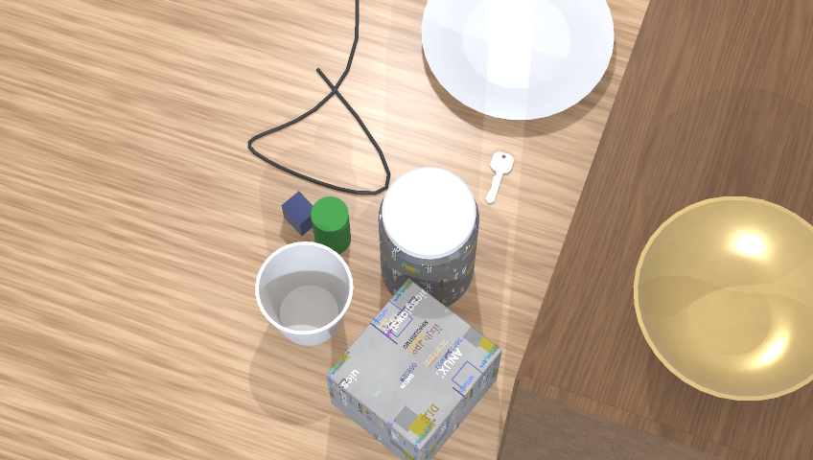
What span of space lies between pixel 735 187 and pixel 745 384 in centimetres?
15.8

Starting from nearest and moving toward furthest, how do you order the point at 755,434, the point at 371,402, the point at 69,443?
the point at 755,434, the point at 371,402, the point at 69,443

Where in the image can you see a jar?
(429, 233)

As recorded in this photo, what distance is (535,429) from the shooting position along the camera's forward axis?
127.1cm

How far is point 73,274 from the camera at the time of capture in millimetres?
1502

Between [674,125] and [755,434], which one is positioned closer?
[755,434]

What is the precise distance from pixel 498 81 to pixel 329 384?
0.356m

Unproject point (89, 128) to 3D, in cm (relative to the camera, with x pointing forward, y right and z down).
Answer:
(155.3, -30.0, -9.6)

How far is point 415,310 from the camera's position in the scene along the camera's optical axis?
1.387 metres

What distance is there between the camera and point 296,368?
4.827ft

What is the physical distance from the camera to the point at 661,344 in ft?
3.813

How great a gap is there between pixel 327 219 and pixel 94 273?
227 millimetres

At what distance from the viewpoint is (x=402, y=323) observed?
1.383 metres

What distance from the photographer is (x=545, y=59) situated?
5.159ft

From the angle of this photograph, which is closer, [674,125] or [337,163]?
[674,125]

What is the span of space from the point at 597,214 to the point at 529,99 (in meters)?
0.348

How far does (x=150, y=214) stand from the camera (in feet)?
4.996

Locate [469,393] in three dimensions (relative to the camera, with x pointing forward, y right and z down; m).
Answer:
(1.376, 0.053, 0.137)
